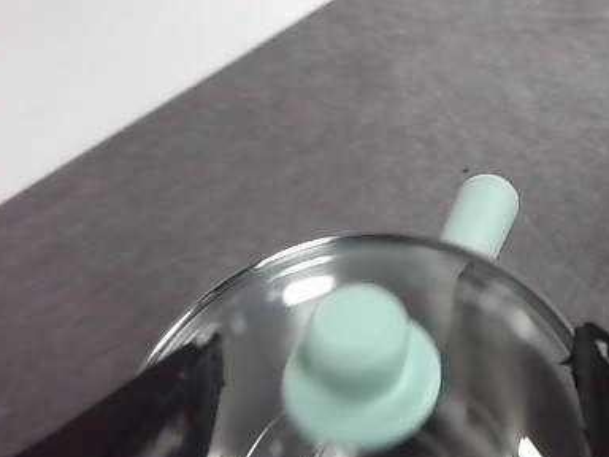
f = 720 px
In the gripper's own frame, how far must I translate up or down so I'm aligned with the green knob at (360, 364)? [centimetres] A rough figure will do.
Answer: Shift 5 cm down.
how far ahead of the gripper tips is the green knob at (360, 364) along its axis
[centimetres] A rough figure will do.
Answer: About 7 cm, forward only.
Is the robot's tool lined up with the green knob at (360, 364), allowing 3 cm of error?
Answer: Nope.
